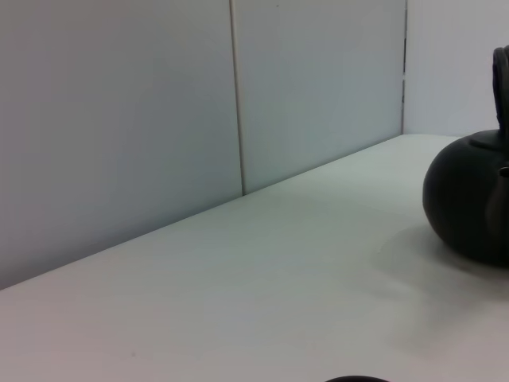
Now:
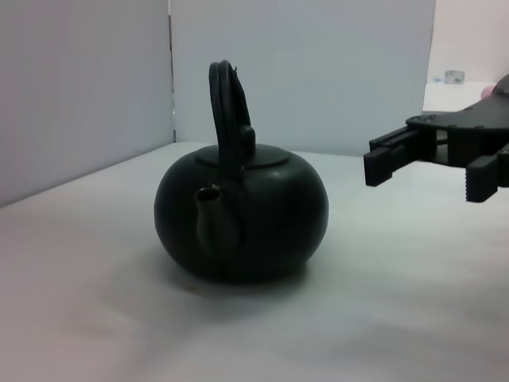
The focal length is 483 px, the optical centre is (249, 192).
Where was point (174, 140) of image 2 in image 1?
[401, 132]
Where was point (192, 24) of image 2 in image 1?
[429, 14]
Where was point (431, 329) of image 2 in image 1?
out of view
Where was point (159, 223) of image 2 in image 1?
[431, 203]
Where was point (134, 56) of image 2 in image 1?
[372, 51]
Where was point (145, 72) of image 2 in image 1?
[380, 66]
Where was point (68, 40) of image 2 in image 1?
[320, 40]
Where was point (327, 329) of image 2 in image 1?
out of view
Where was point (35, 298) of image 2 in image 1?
[317, 262]
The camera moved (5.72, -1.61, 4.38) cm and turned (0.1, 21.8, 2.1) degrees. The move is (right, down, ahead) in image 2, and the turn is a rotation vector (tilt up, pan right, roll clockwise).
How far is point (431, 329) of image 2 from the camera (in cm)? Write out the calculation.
Match in image 1: out of view, so can't triangulate
Estimated depth ~ 30.7 cm
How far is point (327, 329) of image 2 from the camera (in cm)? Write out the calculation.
Match in image 1: out of view, so can't triangulate
Estimated depth ~ 30.7 cm
